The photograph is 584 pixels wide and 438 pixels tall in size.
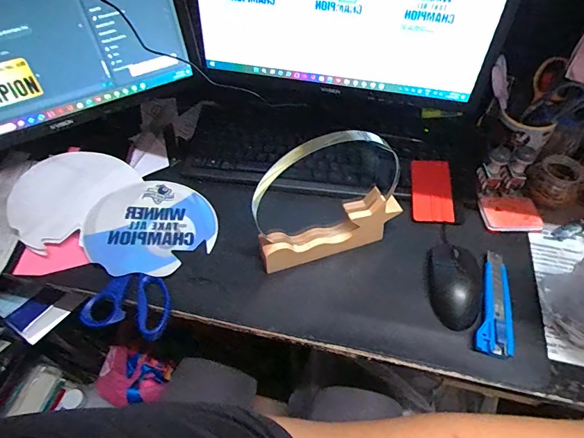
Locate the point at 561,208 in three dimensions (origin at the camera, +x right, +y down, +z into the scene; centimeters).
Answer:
(40.0, -1.6, 58.8)

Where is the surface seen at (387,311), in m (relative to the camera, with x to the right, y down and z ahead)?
(0.120, 0.116, 0.496)

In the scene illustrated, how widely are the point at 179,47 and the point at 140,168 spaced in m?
0.20

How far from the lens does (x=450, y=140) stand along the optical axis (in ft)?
2.14

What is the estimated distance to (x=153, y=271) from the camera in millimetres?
530

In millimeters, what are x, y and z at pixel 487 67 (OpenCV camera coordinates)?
(272, -211, 551)

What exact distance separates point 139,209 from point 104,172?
0.10 metres

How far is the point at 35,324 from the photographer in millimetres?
661

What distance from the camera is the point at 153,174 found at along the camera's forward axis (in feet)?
2.13

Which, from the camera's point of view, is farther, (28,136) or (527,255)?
(28,136)

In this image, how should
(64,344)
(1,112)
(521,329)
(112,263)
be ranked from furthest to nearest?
(64,344), (1,112), (112,263), (521,329)

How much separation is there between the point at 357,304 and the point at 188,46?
455mm

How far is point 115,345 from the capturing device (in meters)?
0.87

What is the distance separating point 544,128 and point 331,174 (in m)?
0.31

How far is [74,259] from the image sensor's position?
55.3 cm

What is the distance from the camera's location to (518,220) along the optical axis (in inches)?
22.33

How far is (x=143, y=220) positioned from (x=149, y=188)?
0.06 meters

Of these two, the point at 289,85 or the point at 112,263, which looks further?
the point at 289,85

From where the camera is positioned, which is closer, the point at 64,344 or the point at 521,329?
the point at 521,329

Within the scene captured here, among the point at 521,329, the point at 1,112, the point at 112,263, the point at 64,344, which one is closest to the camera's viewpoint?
the point at 521,329

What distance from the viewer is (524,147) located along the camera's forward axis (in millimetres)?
579

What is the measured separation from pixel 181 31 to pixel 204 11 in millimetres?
47

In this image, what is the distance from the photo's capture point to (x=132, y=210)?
0.59 m
